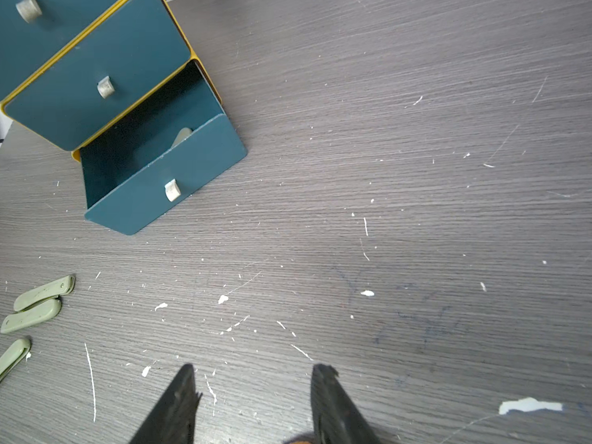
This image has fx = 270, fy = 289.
<question>What's the 3D distance the spot at column 263, row 308 to the spot at column 473, row 23 in centimetres?</question>
<answer>about 34.8 centimetres</answer>
<question>distance camera the spot at column 33, row 372
(Unit: centimetres)</question>
<answer>about 29.5 centimetres</answer>
<question>Could you figure out which of the spot at column 473, row 23 and the spot at column 476, row 430 is farther away?</question>
<answer>the spot at column 473, row 23</answer>
<question>Say whether the spot at column 147, row 185 sits closer to the lens than the spot at column 531, row 225 does.</question>
<answer>no</answer>
<question>What's the camera depth reading for the spot at column 263, row 308 in centimetres?</question>
<answer>about 25.5 centimetres</answer>
<question>depth of the spot at column 485, row 29
(Unit: centimetres)</question>
<answer>about 30.0 centimetres</answer>
